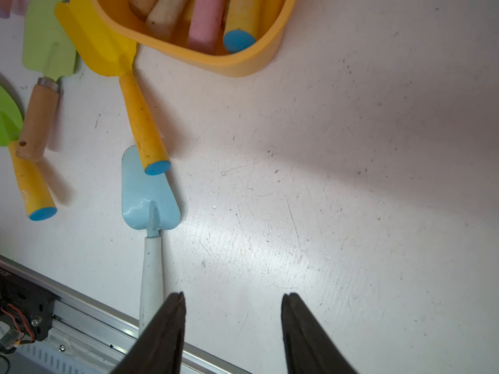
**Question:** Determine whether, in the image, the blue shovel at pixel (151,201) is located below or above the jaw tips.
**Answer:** above

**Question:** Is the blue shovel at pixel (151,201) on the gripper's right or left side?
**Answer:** left

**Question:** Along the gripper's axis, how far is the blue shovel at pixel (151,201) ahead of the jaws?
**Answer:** 140 mm

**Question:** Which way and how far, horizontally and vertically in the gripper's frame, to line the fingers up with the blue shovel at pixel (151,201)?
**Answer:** 99 mm to the left, then 31 mm down

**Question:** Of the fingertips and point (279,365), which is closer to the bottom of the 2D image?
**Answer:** point (279,365)

